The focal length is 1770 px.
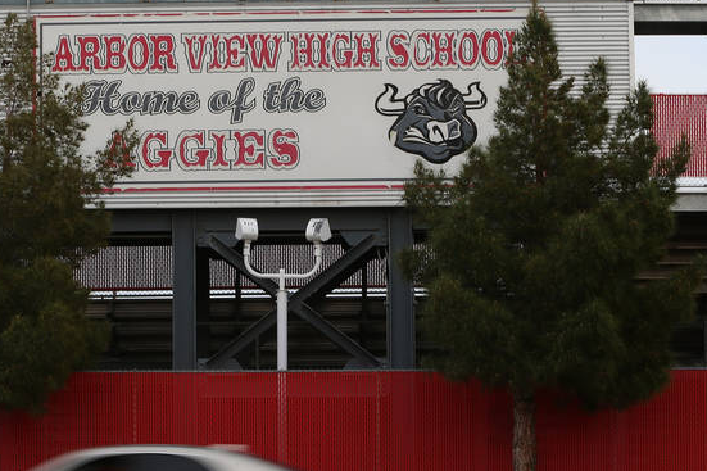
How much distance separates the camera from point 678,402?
2339 cm

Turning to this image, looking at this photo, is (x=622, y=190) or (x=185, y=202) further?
(x=185, y=202)

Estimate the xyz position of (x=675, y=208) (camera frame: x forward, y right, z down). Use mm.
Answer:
(26581, 4770, -403)

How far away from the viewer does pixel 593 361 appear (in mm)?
21265

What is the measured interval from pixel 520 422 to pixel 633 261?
2636 mm

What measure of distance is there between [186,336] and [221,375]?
3389 millimetres

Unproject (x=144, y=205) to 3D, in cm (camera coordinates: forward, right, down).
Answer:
(2656, -314, -44)

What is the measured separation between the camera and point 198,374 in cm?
2318

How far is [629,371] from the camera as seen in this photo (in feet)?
71.6

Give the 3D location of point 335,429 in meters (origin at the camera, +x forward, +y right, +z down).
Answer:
(23.13, -0.24, 2.51)

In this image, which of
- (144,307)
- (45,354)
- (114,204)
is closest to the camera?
(45,354)

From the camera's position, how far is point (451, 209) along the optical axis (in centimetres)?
2206

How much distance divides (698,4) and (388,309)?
6899mm

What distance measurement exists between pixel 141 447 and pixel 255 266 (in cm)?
1611

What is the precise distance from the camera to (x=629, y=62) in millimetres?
26957

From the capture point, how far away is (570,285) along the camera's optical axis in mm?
21226

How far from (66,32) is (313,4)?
376cm

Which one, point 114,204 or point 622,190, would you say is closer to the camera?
point 622,190

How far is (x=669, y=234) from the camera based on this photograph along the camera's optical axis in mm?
22229

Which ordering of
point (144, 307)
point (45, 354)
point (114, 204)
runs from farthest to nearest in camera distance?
point (144, 307), point (114, 204), point (45, 354)

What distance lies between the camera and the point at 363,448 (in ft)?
75.9

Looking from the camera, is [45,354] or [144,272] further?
[144,272]

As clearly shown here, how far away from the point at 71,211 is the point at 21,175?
81 centimetres
